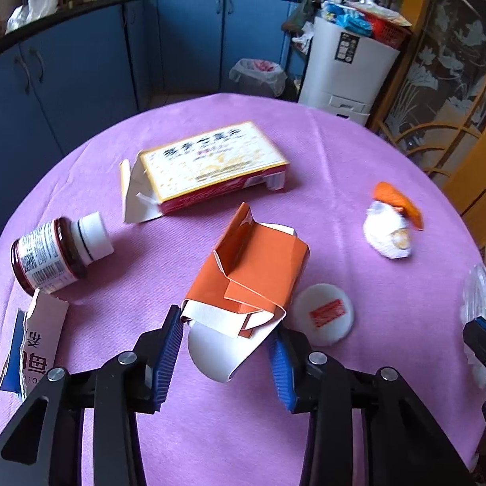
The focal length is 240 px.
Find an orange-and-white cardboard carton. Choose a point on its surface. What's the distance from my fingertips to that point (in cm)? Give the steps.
Where the fingertips would meet: pixel (223, 319), depth ≈ 13.1 cm
Orange-and-white cardboard carton: pixel (238, 299), depth ≈ 9.5 cm
Ahead = object depth − fingertip depth = 9.5 − 13.1 = -3.6 cm
Right of the fingertips ≈ 0.6 cm
Down from the fingertips ≈ -1.7 cm
Straight-line distance = √(ahead² + right² + down²) = √((-3.6)² + 0.6² + (-1.7)²) = 4.0 cm
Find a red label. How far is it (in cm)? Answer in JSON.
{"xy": [332, 310], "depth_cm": 13.7}
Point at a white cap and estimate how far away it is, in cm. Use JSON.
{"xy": [92, 242], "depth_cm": 13.6}
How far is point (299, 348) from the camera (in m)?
0.085
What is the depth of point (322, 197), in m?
0.191
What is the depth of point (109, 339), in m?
0.134
